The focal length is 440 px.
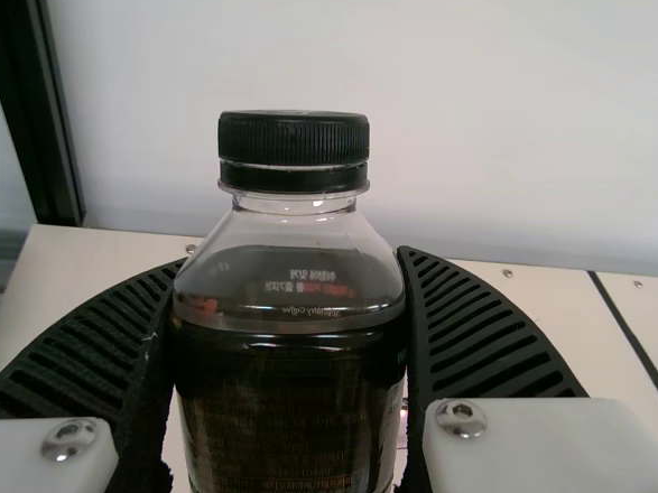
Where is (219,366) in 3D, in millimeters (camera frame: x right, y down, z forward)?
(-23, 25, 90)

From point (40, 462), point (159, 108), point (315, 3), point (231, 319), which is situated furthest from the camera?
point (159, 108)

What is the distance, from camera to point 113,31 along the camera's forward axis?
384 millimetres

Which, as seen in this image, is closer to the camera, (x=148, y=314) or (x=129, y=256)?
(x=148, y=314)

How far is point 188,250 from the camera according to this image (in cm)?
49.4

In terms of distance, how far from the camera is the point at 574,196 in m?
0.624

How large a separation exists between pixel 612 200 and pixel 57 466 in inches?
28.98

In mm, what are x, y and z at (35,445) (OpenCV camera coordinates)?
(-44, 30, 64)

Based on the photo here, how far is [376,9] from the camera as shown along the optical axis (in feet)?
1.308

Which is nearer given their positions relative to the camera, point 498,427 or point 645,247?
point 498,427

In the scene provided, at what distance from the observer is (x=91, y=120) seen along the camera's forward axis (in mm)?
451

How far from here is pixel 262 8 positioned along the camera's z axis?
0.386 meters

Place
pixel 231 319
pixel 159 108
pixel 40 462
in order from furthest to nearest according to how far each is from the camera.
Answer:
pixel 159 108 > pixel 231 319 > pixel 40 462

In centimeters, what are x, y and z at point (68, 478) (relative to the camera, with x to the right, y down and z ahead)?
(-3.6, 3.2, 6.0)

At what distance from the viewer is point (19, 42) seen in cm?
34.0

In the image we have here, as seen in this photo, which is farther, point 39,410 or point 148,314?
point 148,314

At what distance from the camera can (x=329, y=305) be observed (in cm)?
9.1

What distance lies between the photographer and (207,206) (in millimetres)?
570

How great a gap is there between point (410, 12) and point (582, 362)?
1.471ft

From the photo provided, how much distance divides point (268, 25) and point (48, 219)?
314 mm

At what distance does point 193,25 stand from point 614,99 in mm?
464

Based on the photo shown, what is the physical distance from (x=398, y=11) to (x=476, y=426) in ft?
1.373

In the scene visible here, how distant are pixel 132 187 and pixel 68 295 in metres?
0.157
